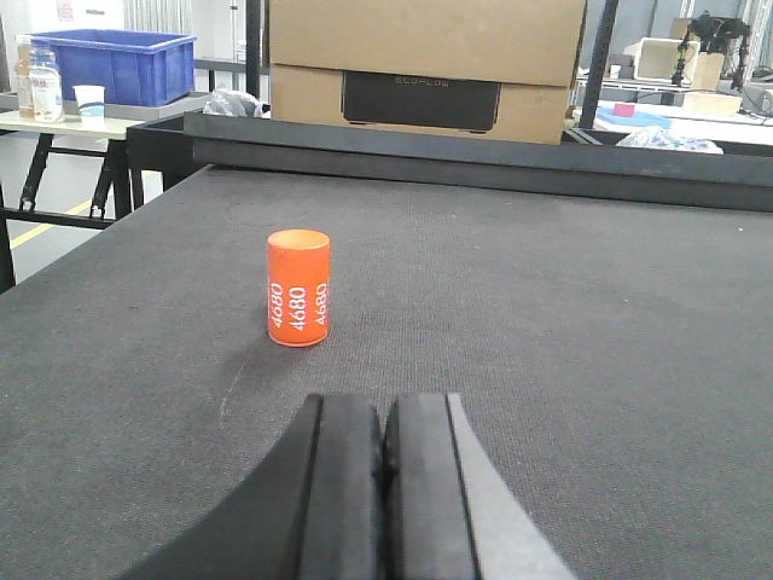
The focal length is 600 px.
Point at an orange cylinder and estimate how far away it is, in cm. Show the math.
Pixel: (297, 286)
Edge pixels: (299, 230), (299, 347)
Apparent size = 347 - 230 = 117 px
Actual size ~ 8.8 cm
Depth = focal length * actual size / apparent size = 600 * 8.8 / 117 = 45.1 cm
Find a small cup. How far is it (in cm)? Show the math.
Pixel: (89, 99)
Edge pixels: (89, 85), (89, 126)
Apparent size = 126 - 85 = 41 px
Actual size ~ 10.0 cm
Depth = focal length * actual size / apparent size = 600 * 10.0 / 41 = 146.3 cm
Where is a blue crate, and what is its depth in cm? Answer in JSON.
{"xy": [115, 64], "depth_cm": 152.2}
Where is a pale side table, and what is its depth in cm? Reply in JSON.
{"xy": [71, 125], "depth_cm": 143.4}
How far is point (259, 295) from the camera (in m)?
0.533
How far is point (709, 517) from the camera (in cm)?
32.0
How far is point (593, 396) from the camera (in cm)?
42.1
